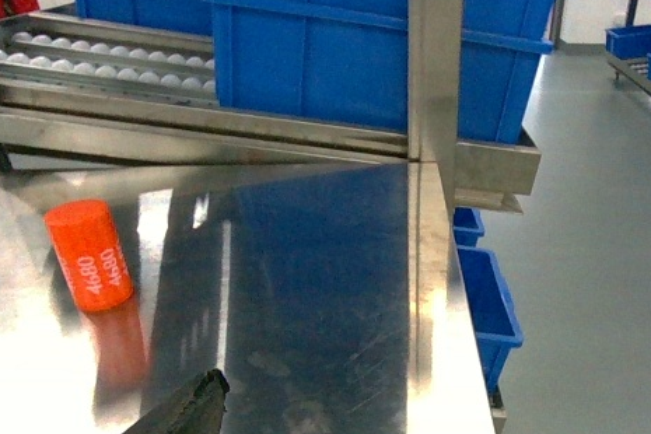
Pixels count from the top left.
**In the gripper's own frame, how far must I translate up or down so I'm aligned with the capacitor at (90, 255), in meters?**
down by 0.153

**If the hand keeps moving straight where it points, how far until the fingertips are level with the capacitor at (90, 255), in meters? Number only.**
0.310

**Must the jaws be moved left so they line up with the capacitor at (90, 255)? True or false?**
true

